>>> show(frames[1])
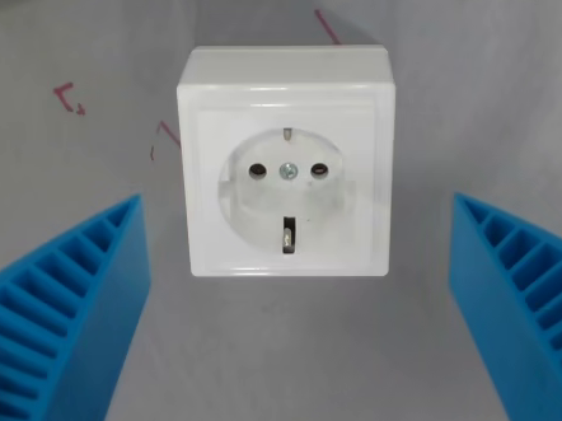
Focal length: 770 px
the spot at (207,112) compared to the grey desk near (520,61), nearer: The spot at (207,112).
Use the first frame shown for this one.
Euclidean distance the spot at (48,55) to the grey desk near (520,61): 15.4 cm.
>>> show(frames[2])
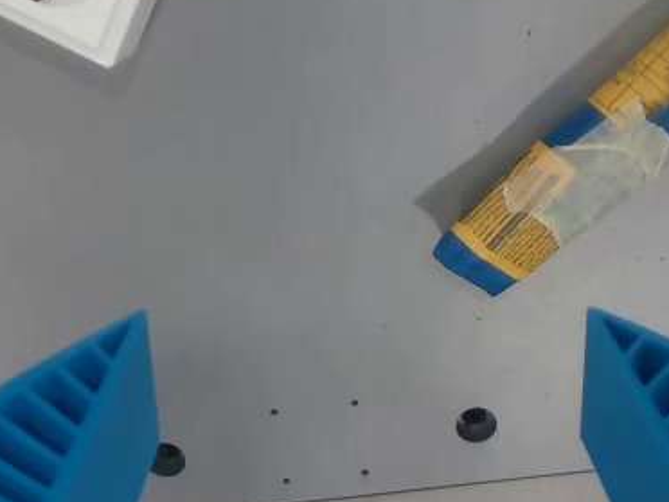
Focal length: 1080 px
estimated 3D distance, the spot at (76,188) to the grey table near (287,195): 8.4 cm.
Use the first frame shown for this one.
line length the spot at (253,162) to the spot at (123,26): 6.5 cm.
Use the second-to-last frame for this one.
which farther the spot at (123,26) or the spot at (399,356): The spot at (399,356).
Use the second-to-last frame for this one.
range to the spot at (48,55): 25.4 cm.
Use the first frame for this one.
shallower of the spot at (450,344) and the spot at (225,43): The spot at (225,43).
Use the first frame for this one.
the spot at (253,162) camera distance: 23.0 cm.
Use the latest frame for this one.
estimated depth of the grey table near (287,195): 44.2 cm.
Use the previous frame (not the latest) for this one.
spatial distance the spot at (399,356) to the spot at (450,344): 2.0 cm.
